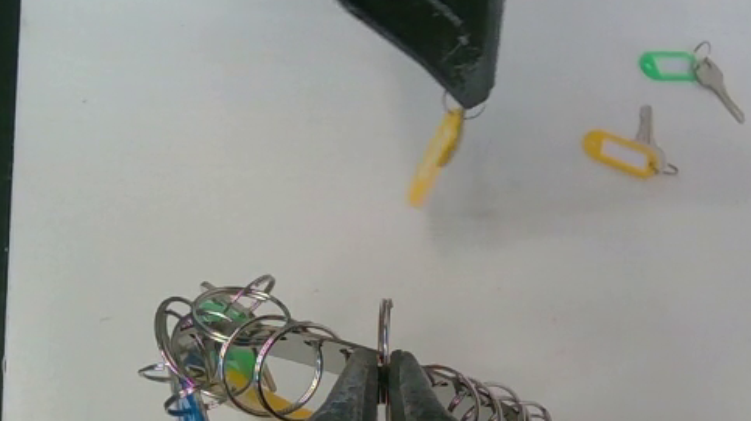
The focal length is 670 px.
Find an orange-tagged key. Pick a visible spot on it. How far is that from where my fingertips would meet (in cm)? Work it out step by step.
Where the fingertips would meet: pixel (383, 365), depth ≈ 14.9 cm
Orange-tagged key: pixel (630, 156), depth ≈ 41.0 cm
Ahead = object depth - fingertip depth = 41.0 - 14.9 = 26.1 cm
Right of the fingertips ≈ 14.9 cm
Down from the fingertips ≈ -9.8 cm
Total distance = sqrt(ahead^2 + right^2 + down^2) = sqrt(26.1^2 + 14.9^2 + (-9.8)^2) = 31.6 cm
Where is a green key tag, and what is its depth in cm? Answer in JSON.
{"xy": [667, 66], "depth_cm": 45.6}
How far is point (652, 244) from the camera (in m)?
0.386
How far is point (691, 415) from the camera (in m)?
0.344
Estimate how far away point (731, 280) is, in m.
0.390
